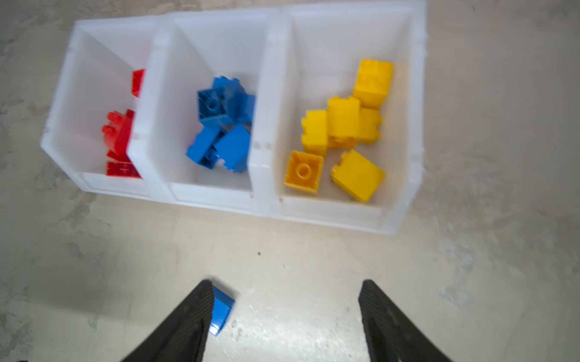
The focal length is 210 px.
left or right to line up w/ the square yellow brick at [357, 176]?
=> Right, no doubt.
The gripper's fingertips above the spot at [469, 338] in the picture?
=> Yes.
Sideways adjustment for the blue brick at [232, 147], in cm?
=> 5.6 centimetres left to line up with the blue brick at [232, 147].
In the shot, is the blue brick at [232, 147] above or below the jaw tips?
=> The blue brick at [232, 147] appears above the jaw tips in the shot.
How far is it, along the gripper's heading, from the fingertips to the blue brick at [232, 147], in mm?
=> 151 millimetres or so.
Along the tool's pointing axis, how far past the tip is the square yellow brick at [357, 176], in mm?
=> Roughly 113 millimetres.
